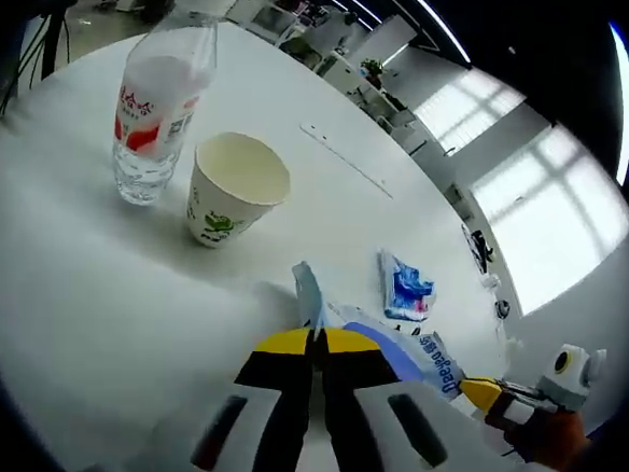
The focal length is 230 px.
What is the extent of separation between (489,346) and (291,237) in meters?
0.968

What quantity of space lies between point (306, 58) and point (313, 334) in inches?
116.34

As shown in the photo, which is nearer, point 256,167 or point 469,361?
point 256,167

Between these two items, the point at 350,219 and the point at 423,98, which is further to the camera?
the point at 423,98

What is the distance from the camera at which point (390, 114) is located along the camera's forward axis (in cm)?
298.3

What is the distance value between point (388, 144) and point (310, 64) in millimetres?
2185

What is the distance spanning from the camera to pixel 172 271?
0.155m

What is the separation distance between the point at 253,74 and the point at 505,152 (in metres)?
3.202

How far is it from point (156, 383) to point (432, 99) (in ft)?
16.752

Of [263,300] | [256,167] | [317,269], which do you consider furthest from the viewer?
[317,269]

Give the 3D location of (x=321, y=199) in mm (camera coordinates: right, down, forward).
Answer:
(10, -53, 335)

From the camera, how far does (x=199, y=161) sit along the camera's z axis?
124 millimetres

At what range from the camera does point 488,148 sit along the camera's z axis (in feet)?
7.540

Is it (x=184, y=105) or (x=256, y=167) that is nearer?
(x=184, y=105)

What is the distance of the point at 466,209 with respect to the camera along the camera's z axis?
7.135ft

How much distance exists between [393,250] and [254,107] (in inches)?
14.42

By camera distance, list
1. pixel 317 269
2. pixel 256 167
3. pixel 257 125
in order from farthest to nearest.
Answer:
pixel 257 125 → pixel 317 269 → pixel 256 167

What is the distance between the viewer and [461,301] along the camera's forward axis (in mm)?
582

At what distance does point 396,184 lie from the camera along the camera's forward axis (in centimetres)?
63.3

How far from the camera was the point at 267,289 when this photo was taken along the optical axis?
0.206m

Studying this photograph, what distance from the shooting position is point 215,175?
135 millimetres

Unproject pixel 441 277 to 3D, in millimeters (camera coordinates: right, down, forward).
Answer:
(337, 113, 533)

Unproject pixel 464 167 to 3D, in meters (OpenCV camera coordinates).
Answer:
(2.107, -0.943, 2.581)
